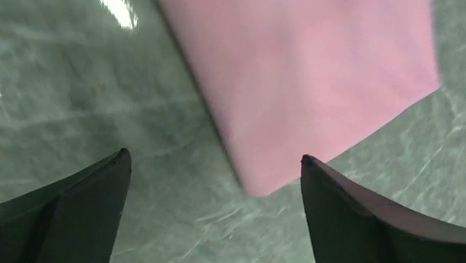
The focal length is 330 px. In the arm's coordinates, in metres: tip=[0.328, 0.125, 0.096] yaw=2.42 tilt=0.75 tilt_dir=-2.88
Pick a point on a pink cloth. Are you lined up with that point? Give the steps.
Pink cloth: at (299, 16)
Going straight down, the gripper lands at: (163, 117)
Error right in the image ≈ 0.083 m
Error up in the image ≈ 0.065 m
Image right, in the arm's axes = (cos(yaw), sin(yaw)) = (cos(2.42), sin(2.42)) = (-0.751, 0.661)
Image up, in the arm's axes = (-sin(yaw), cos(yaw)) = (-0.661, -0.751)
Move = error right × image right + error up × image up = 0.083 × (-0.751, 0.661) + 0.065 × (-0.661, -0.751) = (-0.105, 0.006) m
Goal = tip + move = (0.328, 0.125) + (-0.105, 0.006) = (0.223, 0.131) m
Length of the move = √((-0.105)² + 0.006²) = 0.105 m
Lined up (within 0.02 m)? 0.105 ≥ 0.02, so no
